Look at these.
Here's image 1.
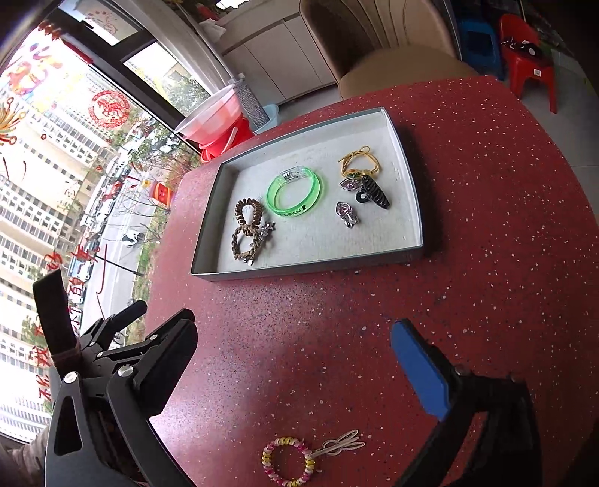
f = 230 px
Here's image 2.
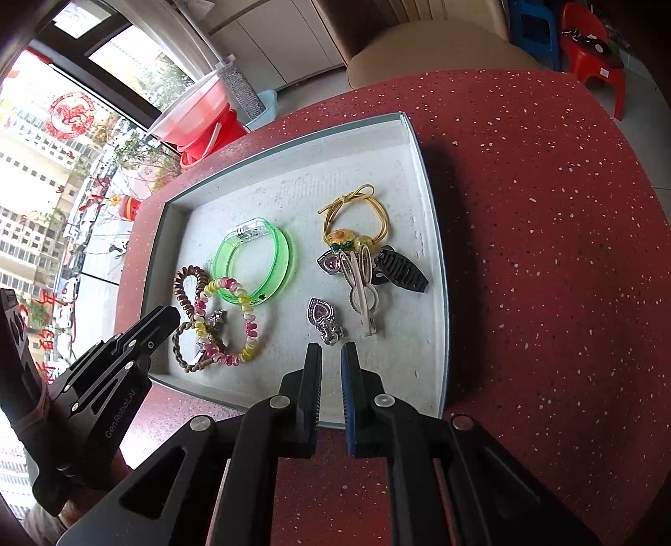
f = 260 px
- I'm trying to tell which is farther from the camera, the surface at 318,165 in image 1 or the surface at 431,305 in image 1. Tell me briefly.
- The surface at 318,165 in image 1, I'd say.
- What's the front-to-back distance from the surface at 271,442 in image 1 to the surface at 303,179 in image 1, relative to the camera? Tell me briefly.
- Just about 11.6 cm.
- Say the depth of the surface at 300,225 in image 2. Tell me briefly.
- Depth: 20.6 cm.
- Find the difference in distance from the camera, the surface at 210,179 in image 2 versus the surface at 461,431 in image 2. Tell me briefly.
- Something like 17.3 cm.
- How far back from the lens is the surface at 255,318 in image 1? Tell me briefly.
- I'd estimate 26.6 cm.
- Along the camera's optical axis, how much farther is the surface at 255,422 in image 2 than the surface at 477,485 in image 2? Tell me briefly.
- My estimate is 2.6 cm.
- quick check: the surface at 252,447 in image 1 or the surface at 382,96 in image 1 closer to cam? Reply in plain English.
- The surface at 252,447 in image 1, by the look of it.
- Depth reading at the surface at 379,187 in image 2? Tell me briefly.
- Estimated at 18.6 cm.
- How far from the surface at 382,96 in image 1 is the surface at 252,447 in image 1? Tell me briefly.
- It's about 55.1 cm.
